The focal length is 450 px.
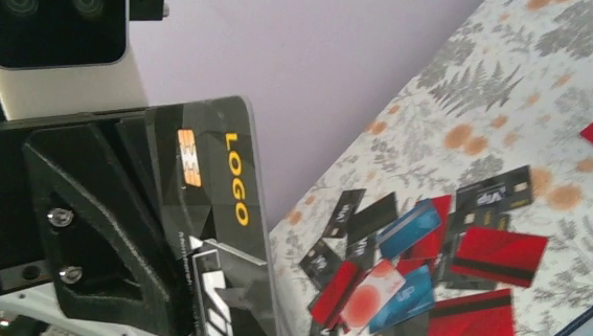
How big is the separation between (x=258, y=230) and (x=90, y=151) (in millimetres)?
80

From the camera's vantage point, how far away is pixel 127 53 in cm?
16.1

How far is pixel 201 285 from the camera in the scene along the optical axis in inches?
3.95

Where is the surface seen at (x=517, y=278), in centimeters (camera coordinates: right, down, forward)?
(20.1, 10.1, 40.0)

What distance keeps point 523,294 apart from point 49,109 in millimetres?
390

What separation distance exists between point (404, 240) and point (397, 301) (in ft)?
0.271

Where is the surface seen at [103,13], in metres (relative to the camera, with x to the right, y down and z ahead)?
(-0.061, -0.049, 0.146)

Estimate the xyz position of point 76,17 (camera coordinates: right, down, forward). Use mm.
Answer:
(-68, -47, 143)

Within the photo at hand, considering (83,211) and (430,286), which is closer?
(83,211)

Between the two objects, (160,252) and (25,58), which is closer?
(160,252)

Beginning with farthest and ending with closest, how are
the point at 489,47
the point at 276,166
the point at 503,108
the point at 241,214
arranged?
the point at 276,166 > the point at 489,47 > the point at 503,108 > the point at 241,214

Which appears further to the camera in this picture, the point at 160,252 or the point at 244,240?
the point at 160,252

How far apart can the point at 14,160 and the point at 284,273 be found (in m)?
0.568

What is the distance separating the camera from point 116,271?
0.152 metres

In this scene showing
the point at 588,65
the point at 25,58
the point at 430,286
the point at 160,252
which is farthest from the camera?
the point at 588,65

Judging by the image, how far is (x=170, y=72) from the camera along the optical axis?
701 millimetres

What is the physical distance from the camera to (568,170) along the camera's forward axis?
17.03 inches

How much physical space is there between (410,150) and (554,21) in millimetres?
242

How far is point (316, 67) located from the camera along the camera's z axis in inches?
29.72

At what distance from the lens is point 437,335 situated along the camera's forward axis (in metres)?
0.422

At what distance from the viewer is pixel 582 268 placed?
0.365 m

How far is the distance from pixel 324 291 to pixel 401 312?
136mm

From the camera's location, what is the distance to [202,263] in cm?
9.9
